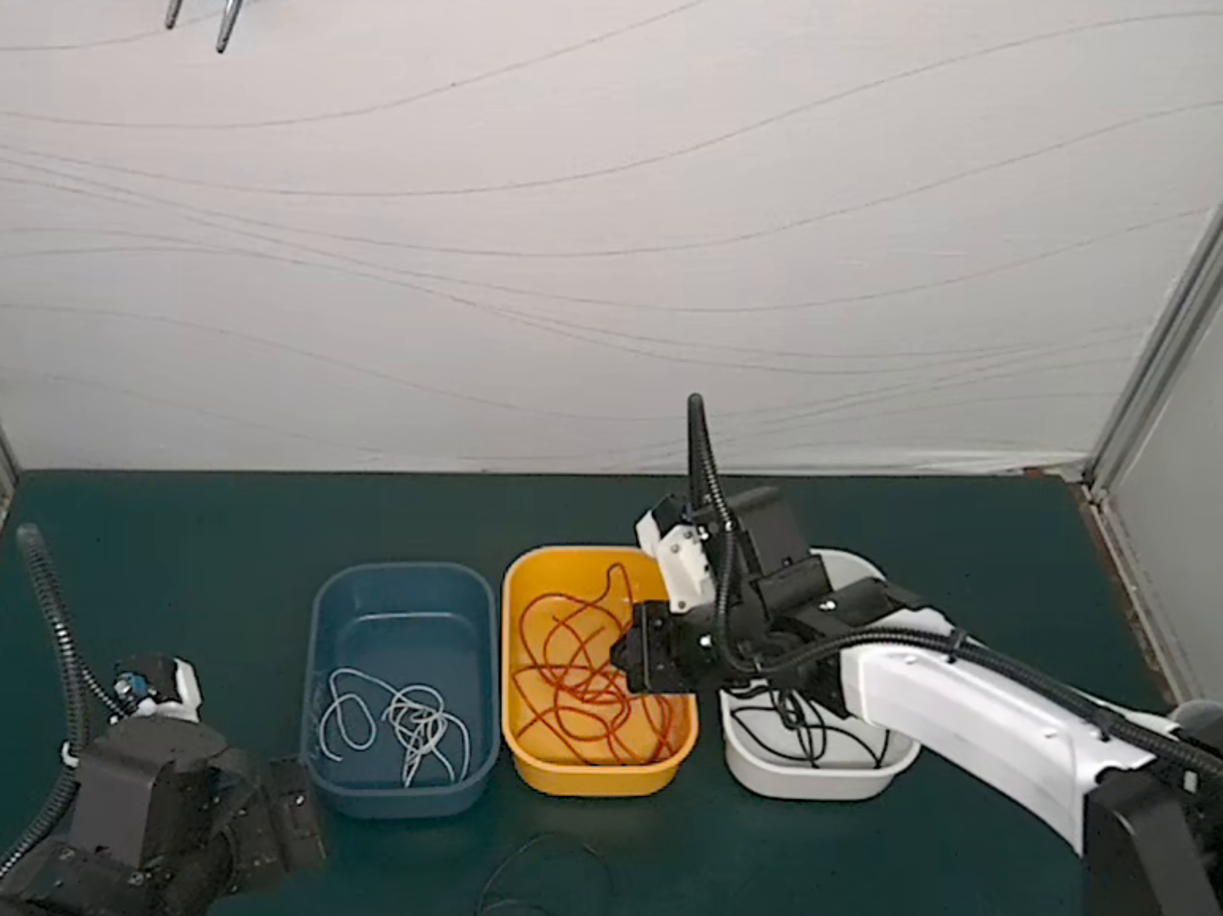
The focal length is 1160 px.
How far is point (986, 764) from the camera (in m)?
0.580
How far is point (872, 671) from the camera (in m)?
0.640
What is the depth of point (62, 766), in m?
0.545
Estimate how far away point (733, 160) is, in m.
0.979
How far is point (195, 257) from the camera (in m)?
1.054
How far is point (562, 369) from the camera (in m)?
1.165
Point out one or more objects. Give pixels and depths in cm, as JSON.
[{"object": "blue plastic bin", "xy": [401, 673], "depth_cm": 106.2}]
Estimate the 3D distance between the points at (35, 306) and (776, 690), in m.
0.806
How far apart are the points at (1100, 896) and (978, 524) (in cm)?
75.9
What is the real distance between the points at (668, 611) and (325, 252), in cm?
47.6
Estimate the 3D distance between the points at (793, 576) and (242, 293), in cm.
61.4
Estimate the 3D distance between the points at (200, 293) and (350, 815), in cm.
50.4
